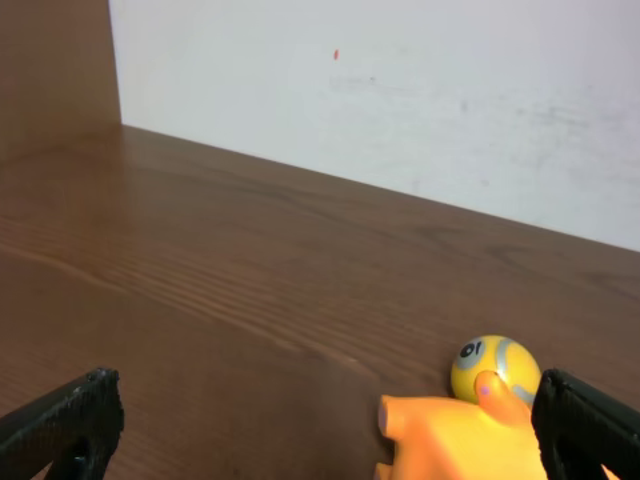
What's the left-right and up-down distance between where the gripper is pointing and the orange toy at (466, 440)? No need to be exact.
right by 7 cm, down by 11 cm
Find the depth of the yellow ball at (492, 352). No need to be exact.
about 28 cm
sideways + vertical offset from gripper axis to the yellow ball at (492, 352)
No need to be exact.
right by 11 cm, down by 12 cm
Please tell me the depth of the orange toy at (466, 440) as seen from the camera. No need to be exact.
about 21 cm
